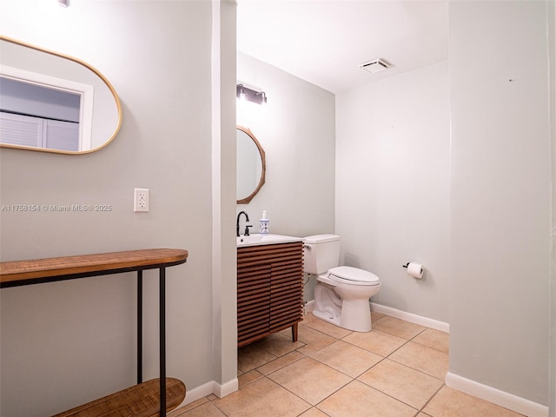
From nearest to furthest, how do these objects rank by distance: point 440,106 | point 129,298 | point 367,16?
point 129,298, point 367,16, point 440,106

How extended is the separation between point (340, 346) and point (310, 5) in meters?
2.57

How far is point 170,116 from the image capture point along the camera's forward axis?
1.72 meters

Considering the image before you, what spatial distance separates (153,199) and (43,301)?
0.65 metres

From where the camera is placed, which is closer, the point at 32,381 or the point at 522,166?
the point at 32,381

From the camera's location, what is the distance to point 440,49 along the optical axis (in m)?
2.66

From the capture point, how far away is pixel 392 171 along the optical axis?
10.5 ft

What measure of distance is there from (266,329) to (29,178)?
1733 mm

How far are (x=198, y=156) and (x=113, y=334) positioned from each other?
104 cm

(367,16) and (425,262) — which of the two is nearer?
(367,16)

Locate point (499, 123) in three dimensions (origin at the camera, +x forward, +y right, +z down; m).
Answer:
(1.81, 1.31, -0.50)

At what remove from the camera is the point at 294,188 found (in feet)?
10.6

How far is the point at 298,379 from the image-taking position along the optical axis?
2031mm

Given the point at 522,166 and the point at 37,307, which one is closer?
the point at 37,307

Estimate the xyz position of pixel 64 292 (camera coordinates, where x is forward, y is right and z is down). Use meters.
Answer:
(1.38, -0.96, 0.38)

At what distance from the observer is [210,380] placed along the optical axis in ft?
6.17

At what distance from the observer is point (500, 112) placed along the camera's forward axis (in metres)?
1.81

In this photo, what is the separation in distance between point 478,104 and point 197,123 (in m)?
1.72

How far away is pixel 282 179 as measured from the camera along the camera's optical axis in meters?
3.11

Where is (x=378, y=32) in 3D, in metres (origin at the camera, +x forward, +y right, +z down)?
(2.43, 0.79, -1.39)

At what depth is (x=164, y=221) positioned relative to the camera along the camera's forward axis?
5.54 feet

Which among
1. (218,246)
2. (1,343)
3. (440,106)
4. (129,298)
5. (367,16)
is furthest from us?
(440,106)

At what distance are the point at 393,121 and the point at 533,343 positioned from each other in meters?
2.24
